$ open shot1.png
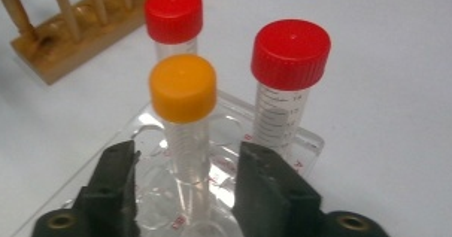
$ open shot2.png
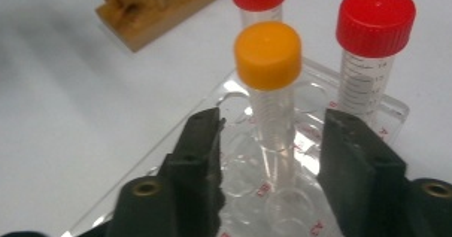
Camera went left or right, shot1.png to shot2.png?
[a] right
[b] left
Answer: b
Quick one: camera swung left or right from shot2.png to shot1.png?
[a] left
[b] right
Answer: b
